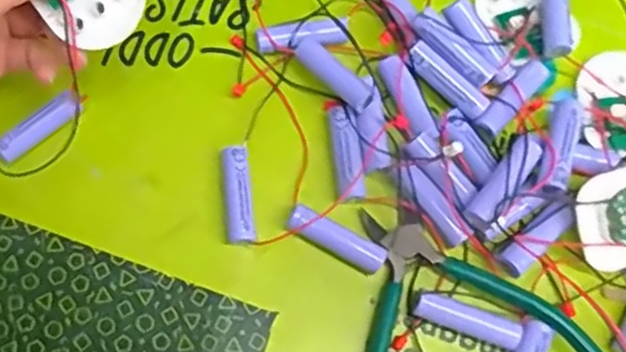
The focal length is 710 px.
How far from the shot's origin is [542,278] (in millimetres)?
369

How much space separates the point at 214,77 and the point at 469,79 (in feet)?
0.44

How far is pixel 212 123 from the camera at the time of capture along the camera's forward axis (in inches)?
14.85

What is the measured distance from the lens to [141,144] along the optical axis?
37.0 centimetres

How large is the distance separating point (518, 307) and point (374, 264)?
0.234 ft

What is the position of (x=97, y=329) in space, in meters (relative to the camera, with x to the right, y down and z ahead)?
(-0.105, 0.075, 0.335)

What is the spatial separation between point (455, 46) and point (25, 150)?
229mm

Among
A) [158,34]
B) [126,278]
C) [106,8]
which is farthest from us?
[158,34]

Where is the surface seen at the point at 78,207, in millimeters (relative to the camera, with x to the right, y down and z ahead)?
(-122, 16, 355)

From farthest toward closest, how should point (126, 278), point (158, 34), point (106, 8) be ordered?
point (158, 34)
point (126, 278)
point (106, 8)

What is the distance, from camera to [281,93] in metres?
0.38

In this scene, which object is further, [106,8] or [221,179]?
[221,179]

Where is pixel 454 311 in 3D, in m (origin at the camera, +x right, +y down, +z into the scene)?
(0.066, 0.064, 0.351)

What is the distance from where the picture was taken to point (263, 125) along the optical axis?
1.234 feet

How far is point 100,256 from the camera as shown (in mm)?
348

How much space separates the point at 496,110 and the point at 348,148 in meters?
0.08

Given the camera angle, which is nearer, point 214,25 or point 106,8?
point 106,8

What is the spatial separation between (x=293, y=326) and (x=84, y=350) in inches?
4.04

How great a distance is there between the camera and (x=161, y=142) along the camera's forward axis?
14.63 inches

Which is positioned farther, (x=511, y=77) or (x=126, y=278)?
(x=511, y=77)

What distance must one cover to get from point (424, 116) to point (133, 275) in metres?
0.17

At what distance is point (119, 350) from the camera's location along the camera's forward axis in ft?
1.09

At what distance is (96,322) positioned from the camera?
336mm
